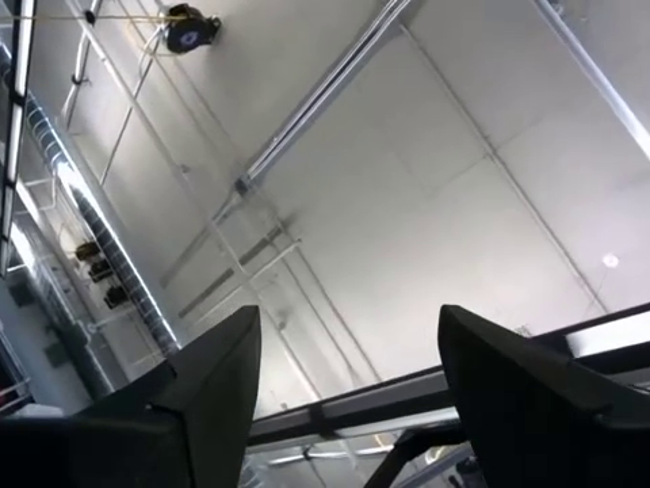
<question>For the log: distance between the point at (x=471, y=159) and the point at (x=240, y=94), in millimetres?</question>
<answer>About 1536 millimetres.</answer>
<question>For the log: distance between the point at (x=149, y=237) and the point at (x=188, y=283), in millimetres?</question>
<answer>About 610 millimetres.</answer>
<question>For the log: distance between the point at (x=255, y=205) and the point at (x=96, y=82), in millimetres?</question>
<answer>About 1955 millimetres.</answer>
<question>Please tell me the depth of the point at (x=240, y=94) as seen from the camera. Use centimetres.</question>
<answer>About 283 centimetres.</answer>
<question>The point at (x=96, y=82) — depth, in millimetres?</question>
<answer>About 3705 millimetres.</answer>
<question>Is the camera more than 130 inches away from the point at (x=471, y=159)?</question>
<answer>No.</answer>
